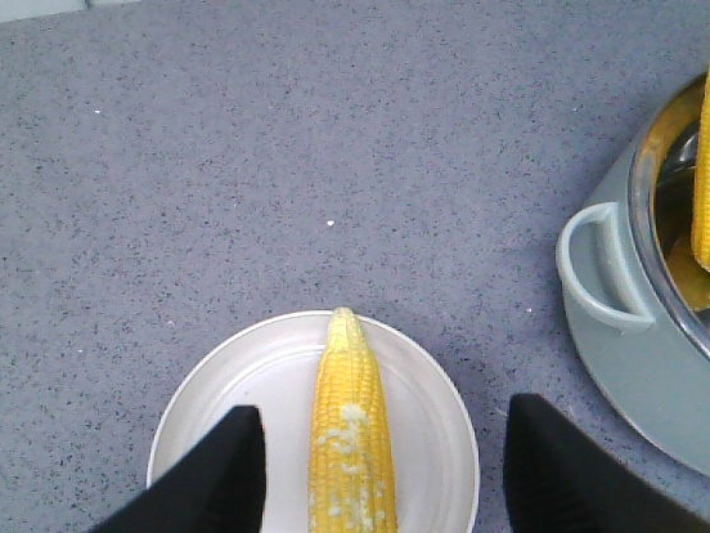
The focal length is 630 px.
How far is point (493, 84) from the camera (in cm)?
54.1
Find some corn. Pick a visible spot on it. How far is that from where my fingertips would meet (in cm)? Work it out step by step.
Where the fingertips would meet: pixel (385, 441), depth ≈ 12.0 cm
Corn: pixel (354, 527), depth ≈ 34.2 cm
Ahead = object depth - fingertip depth = 34.2 - 12.0 = 22.2 cm
Right of the fingertips ≈ -1.6 cm
Down from the fingertips ≈ 10.1 cm
Total distance = √(ahead² + right² + down²) = √(22.2² + (-1.6)² + 10.1²) = 24.4 cm
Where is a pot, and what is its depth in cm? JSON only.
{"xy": [709, 379], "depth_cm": 30.8}
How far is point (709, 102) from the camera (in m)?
0.348
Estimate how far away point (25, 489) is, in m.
0.397
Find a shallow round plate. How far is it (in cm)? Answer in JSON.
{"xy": [265, 367], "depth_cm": 41.7}
